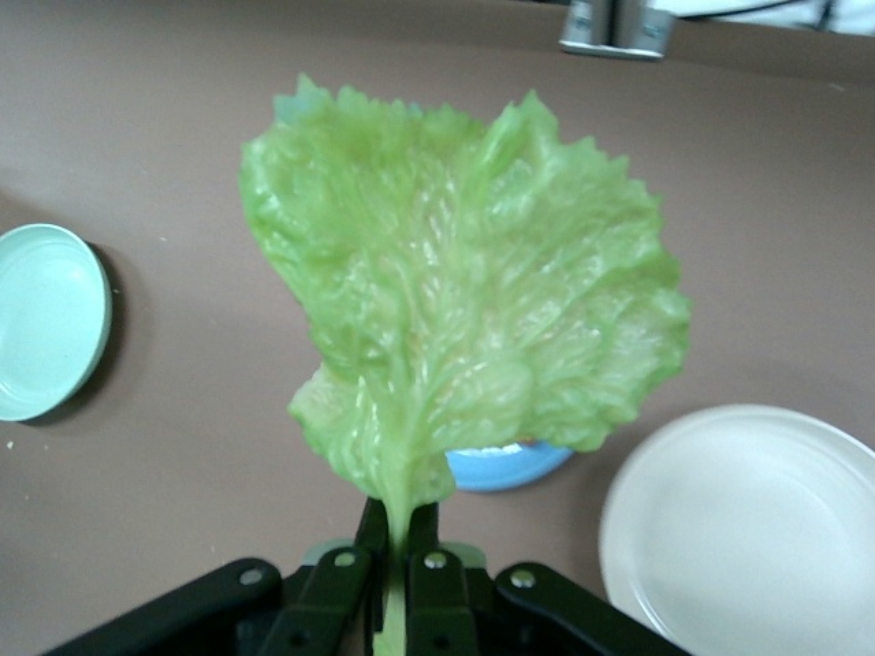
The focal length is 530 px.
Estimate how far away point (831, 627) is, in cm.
34.3
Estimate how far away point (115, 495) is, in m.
0.503
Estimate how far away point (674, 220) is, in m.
0.412
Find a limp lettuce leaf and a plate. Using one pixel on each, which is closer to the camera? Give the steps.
Limp lettuce leaf: pixel (481, 274), depth ≈ 12.4 cm
Plate: pixel (56, 308), depth ≈ 53.9 cm
Compare the depths: 12.4 < 53.9
Answer: limp lettuce leaf
